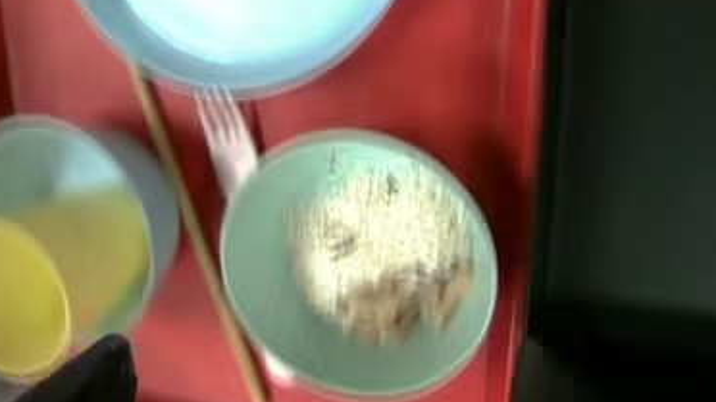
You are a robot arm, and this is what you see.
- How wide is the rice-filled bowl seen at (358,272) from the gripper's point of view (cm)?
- 12.6 cm
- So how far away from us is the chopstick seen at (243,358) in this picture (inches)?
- 13.4 in
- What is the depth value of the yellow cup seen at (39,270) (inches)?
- 10.9 in
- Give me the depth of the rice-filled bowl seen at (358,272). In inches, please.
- 11.9 in
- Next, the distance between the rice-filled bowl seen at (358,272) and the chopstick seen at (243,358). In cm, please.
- 9.2 cm
